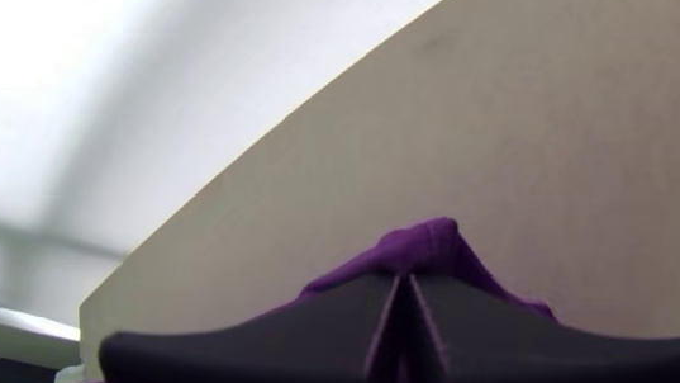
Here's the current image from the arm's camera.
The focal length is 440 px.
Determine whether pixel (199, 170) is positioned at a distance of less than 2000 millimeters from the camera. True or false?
true
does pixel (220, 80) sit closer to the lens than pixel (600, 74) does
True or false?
false
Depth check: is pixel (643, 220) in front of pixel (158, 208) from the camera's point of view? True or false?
true
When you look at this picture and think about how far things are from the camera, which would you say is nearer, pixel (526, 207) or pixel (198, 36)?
pixel (526, 207)
